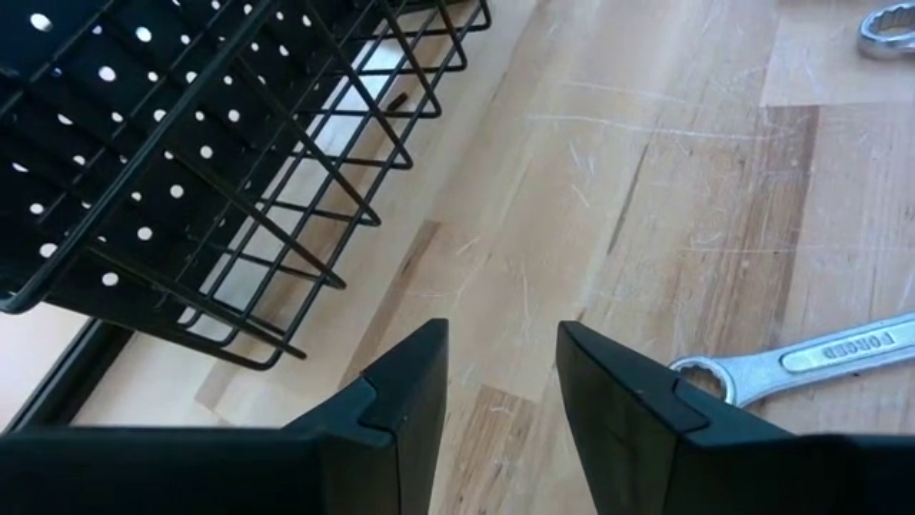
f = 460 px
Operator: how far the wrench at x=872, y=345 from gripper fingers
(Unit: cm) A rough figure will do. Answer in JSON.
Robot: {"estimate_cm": 10}
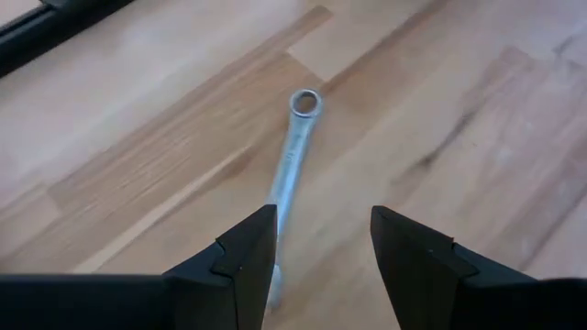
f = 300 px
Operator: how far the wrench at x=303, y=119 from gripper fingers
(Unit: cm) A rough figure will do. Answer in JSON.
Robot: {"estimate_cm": 9}
